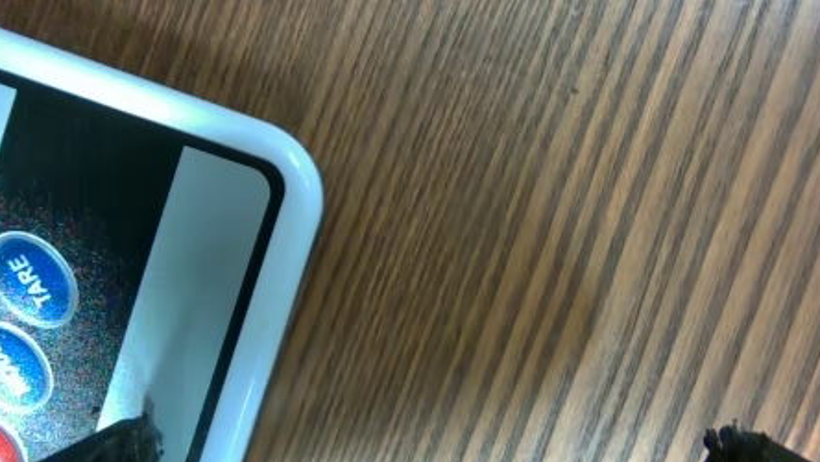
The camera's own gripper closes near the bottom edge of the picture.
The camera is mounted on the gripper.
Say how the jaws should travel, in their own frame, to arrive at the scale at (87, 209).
5.4cm to the left; 3.7cm up; 1.3cm forward
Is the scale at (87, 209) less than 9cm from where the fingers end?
yep
